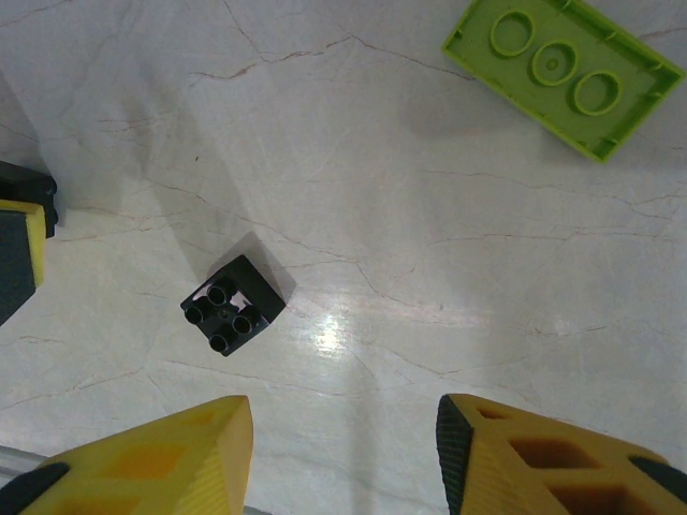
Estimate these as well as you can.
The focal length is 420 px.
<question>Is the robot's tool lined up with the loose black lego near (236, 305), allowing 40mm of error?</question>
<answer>No</answer>
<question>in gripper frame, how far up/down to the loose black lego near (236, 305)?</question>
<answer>Shift 24mm down.</answer>
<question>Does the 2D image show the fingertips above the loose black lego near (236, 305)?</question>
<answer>No.</answer>
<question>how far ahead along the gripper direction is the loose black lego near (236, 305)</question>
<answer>The loose black lego near (236, 305): 84mm.</answer>
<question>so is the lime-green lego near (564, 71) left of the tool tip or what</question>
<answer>No</answer>
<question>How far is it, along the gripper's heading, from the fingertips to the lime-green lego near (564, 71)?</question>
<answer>It's 77mm.</answer>
